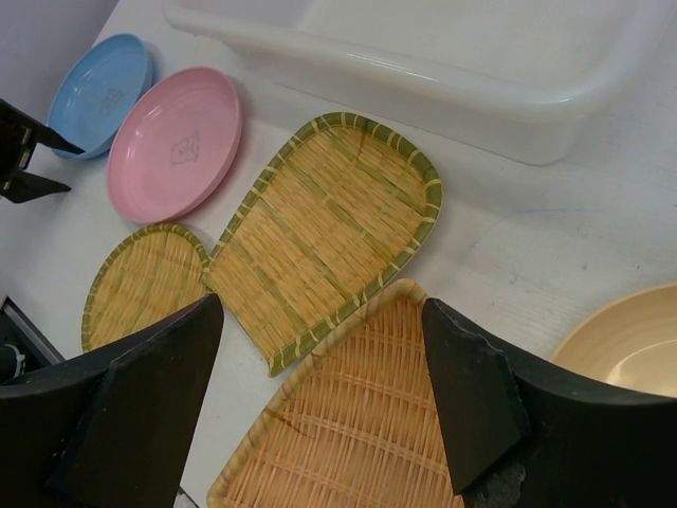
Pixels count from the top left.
Input: Okay, the surface at (170,394) versus the surface at (487,273): which one's closer to the camera? Use a full sentence.
Output: Measured from the camera, the closer of the surface at (170,394) and the surface at (487,273) is the surface at (170,394).
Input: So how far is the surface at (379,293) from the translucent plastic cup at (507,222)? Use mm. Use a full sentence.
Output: I can't find the translucent plastic cup in this picture.
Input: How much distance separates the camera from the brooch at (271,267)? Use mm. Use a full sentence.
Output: I can't find the brooch in this picture.
Input: Compute the depth of the rectangular tray at (329,222) in camera coordinates. Use mm. Use a full sentence.
Output: The rectangular tray at (329,222) has a depth from the camera of 369 mm.
Input: For this photo, is the round tray at (143,287) or the surface at (571,286) closer to the camera? Use a full sentence.
Output: Of the two, the round tray at (143,287) and the surface at (571,286), the one nearest the camera is the surface at (571,286).
Input: Give the 3D distance separating the surface at (401,149) and the surface at (113,433). Use mm. Use a full sentence.
Output: Taking depth into account, the surface at (401,149) and the surface at (113,433) are 298 mm apart.
Input: At which pixel can you see any fan-shaped tray, and how far away, in mm?
Output: (370,424), 301 mm
